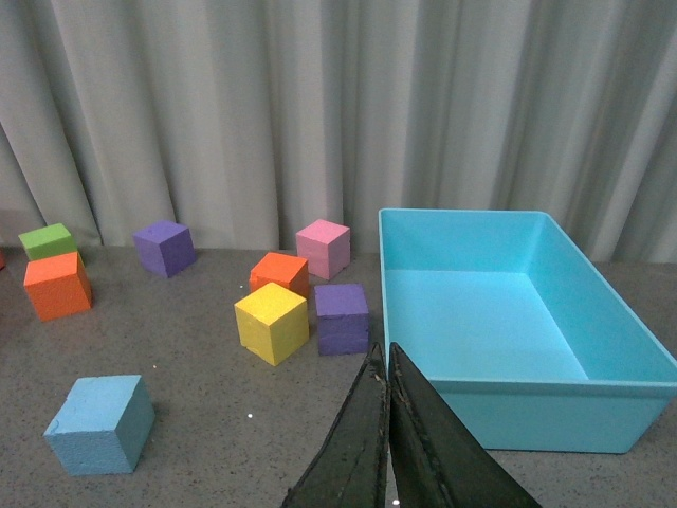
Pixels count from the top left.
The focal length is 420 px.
Figure out whether the point at (547, 481) or the point at (423, 218) is nearer the camera. Tell me briefly.
Answer: Going with the point at (547, 481).
Does the camera see the point at (510, 31) at a greater distance than the point at (305, 141)?
Answer: nope
What's the as-the-crow-flies distance from the point at (209, 56) to the point at (125, 133)? Answer in a sentence.
Answer: That's roughly 6.8 in.
From where this photo was taken, how far away is the point at (125, 133)? Tell me briefly.
Answer: 23.9 in from the camera.
How much distance lies between the point at (547, 481) and the point at (647, 40), point to point? Answer in a sentence.
Answer: It comes to 22.7 in.
